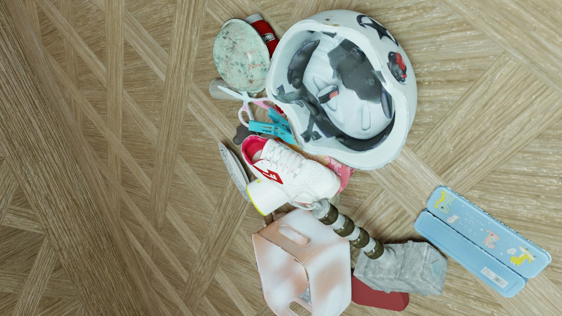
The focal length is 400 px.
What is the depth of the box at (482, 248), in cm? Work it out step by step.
Edge pixels: (427, 201), (538, 274)
Physical size across the view: about 23.8 cm
Apparent size = sqrt((538 - 427)^2 + (274 - 201)^2) = 133 px
Depth = focal length * physical size / apparent size = 400 * 23.8 / 133 = 71.6 cm
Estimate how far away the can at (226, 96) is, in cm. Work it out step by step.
Edge pixels: (213, 79), (253, 97)
Physical size across the view: about 11.0 cm
Apparent size = sqrt((253 - 213)^2 + (97 - 79)^2) = 44 px
Depth = focal length * physical size / apparent size = 400 * 11.0 / 44 = 100.0 cm
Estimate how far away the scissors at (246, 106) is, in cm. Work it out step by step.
Edge pixels: (219, 85), (251, 120)
Physical size across the view: about 11.1 cm
Apparent size = sqrt((251 - 219)^2 + (120 - 85)^2) = 47 px
Depth = focal length * physical size / apparent size = 400 * 11.1 / 47 = 94.5 cm
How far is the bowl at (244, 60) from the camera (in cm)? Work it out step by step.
Edge pixels: (240, 18), (240, 91)
Physical size across the view: about 14.7 cm
Apparent size = 91 - 18 = 73 px
Depth = focal length * physical size / apparent size = 400 * 14.7 / 73 = 80.5 cm
